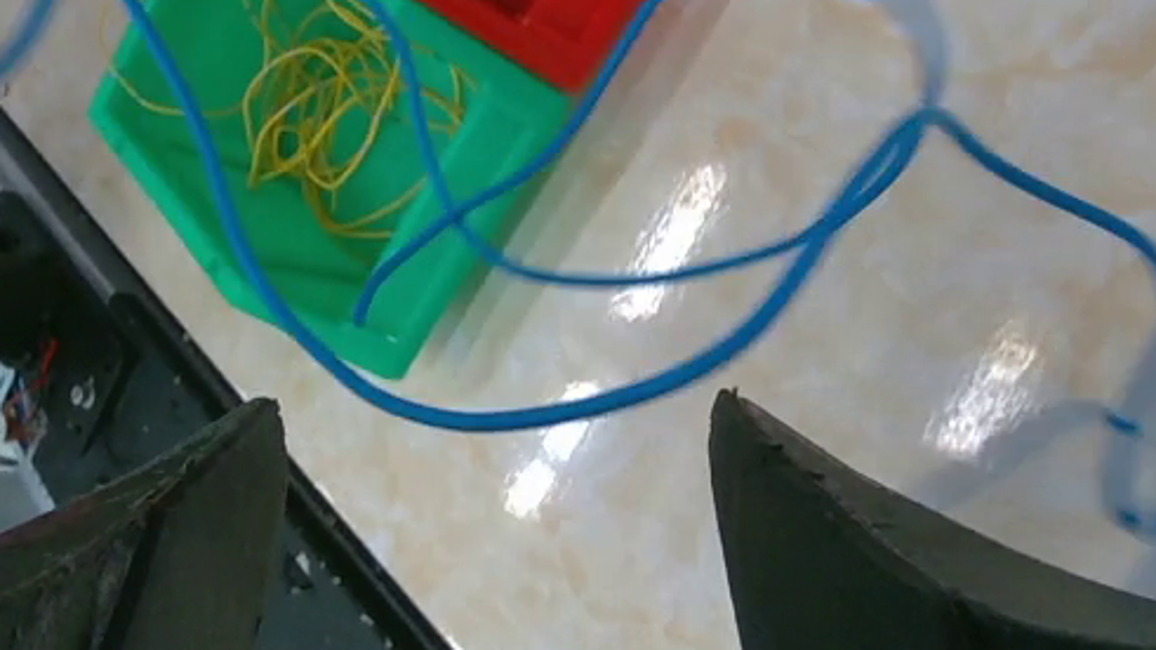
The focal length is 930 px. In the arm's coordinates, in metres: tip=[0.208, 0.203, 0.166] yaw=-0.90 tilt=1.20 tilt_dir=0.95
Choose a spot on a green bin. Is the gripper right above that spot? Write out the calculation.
Green bin: pixel (429, 286)
Going straight down, the gripper lands at: (808, 462)
Gap right in the picture ≈ -0.119 m
Gap up in the picture ≈ 0.062 m
Picture right, in the arm's axes = (cos(yaw), sin(yaw)) = (cos(-0.90), sin(-0.90)) = (0.622, -0.783)
Picture up, in the arm's axes = (-sin(yaw), cos(yaw)) = (0.783, 0.622)
Move = gap right × picture right + gap up × picture up = -0.119 × (0.622, -0.783) + 0.062 × (0.783, 0.622) = (-0.025, 0.132) m
Goal = tip + move = (0.208, 0.203) + (-0.025, 0.132) = (0.183, 0.335) m
Length of the move = √((-0.025)² + 0.132²) = 0.134 m
Lined up (within 0.02 m)? 0.134 ≥ 0.02, so no
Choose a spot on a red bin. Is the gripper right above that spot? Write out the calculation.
Red bin: pixel (594, 15)
Going straight down, the gripper lands at: (808, 462)
Gap right in the picture ≈ -0.047 m
Gap up in the picture ≈ 0.142 m
Picture right, in the arm's axes = (cos(yaw), sin(yaw)) = (cos(-0.90), sin(-0.90)) = (0.622, -0.783)
Picture up, in the arm's axes = (-sin(yaw), cos(yaw)) = (0.783, 0.622)
Move = gap right × picture right + gap up × picture up = -0.047 × (0.622, -0.783) + 0.142 × (0.783, 0.622) = (0.082, 0.125) m
Goal = tip + move = (0.208, 0.203) + (0.082, 0.125) = (0.290, 0.328) m
Length of the move = √(0.082² + 0.125²) = 0.149 m
Lined up (within 0.02 m)? 0.149 ≥ 0.02, so no
